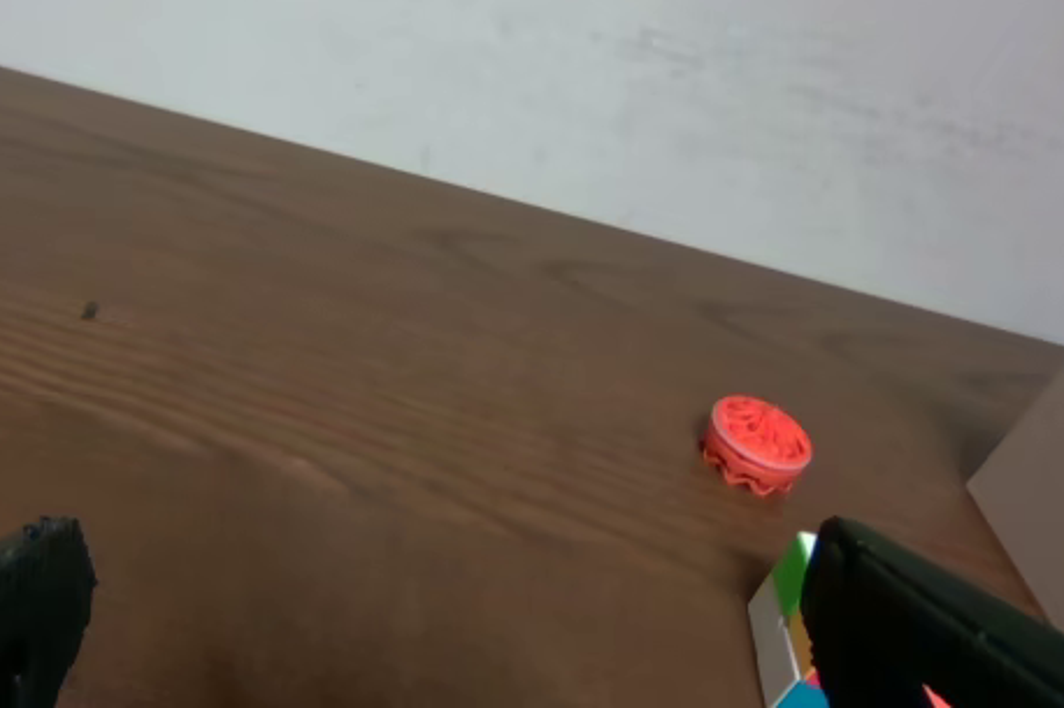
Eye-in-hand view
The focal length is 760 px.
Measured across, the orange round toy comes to 48mm.
